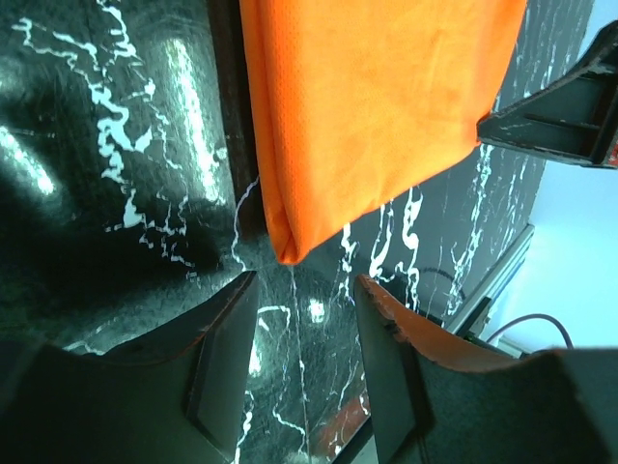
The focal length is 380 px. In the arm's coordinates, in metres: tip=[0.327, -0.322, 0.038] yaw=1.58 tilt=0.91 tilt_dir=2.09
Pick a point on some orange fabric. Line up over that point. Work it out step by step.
Orange fabric: pixel (372, 92)
Spot straight below the gripper: (259, 260)
Offset right in the picture: about 0.050 m
Offset up in the picture: about 0.068 m
Picture right, in the arm's axes = (cos(yaw), sin(yaw)) = (cos(1.58), sin(1.58)) = (-0.009, 1.000)
Picture up, in the arm's axes = (-sin(yaw), cos(yaw)) = (-1.000, -0.009)
Move = offset right * picture right + offset up * picture up = 0.050 * (-0.009, 1.000) + 0.068 * (-1.000, -0.009) = (-0.068, 0.049) m
New position = tip + move = (0.327, -0.322) + (-0.068, 0.049) = (0.259, -0.273) m
Length of the move = sqrt((-0.068)^2 + 0.049^2) = 0.084 m
Lined up before moving (within 0.02 m)? 0.084 >= 0.02, so no
